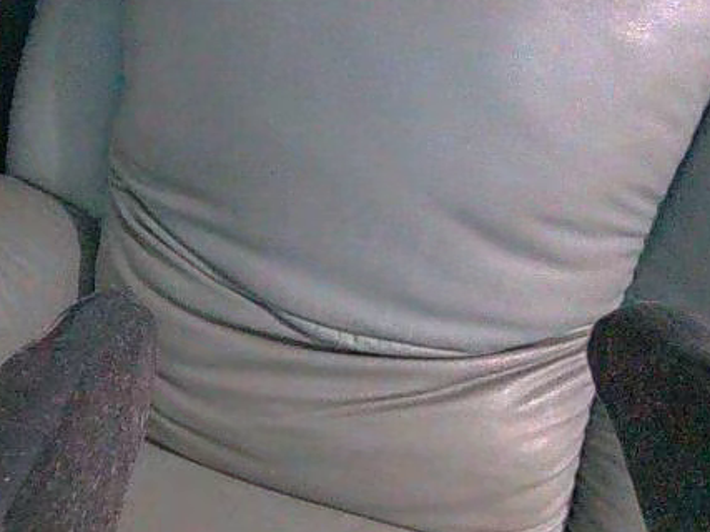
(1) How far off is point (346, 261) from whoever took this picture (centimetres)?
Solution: 55.7cm.
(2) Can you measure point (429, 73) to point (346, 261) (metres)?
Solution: 0.160m.
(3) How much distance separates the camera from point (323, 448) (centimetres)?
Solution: 59.3cm.
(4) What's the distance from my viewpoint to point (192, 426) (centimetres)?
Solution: 61.1cm.
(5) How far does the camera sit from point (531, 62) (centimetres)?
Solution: 50.6cm.
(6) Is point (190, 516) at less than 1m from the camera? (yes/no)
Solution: Yes.
